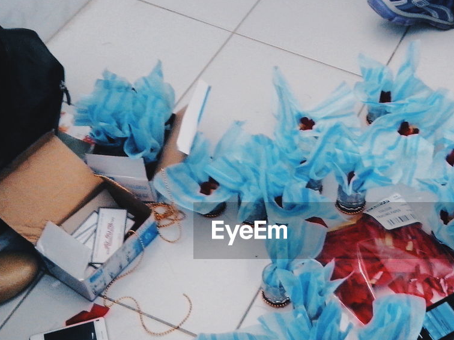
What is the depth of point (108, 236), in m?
1.109
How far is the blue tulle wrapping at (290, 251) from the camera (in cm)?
103.1
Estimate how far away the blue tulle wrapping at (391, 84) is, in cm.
128.4
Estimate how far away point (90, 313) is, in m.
1.071
